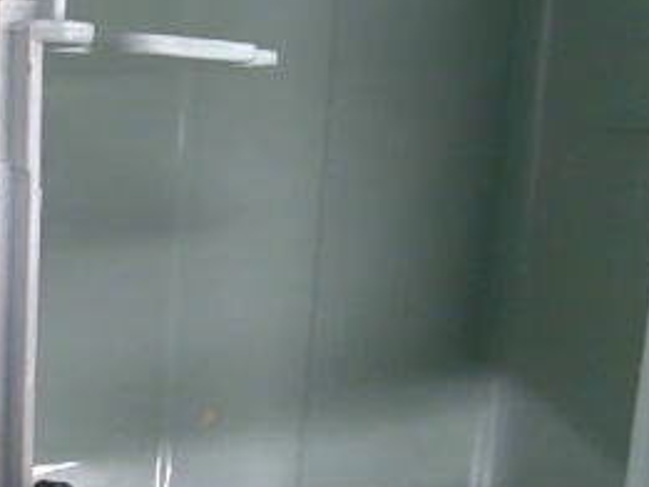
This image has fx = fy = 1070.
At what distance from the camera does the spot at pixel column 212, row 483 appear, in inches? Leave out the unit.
10.2
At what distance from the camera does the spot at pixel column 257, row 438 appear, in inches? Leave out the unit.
10.5
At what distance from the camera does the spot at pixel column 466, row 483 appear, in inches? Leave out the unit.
11.7
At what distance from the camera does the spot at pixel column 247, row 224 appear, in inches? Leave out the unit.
10.3
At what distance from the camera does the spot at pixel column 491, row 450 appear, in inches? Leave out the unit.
11.8
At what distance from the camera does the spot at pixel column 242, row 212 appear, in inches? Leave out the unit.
10.3
